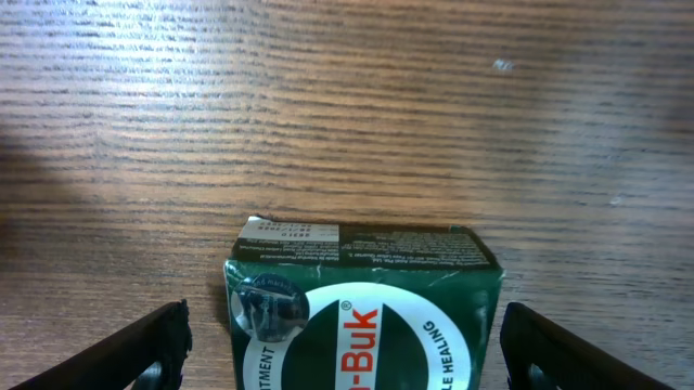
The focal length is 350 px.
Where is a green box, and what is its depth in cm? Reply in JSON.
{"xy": [362, 299], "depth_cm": 8.0}
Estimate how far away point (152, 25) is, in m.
0.08
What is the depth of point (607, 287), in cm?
10.8
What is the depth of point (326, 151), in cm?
9.5
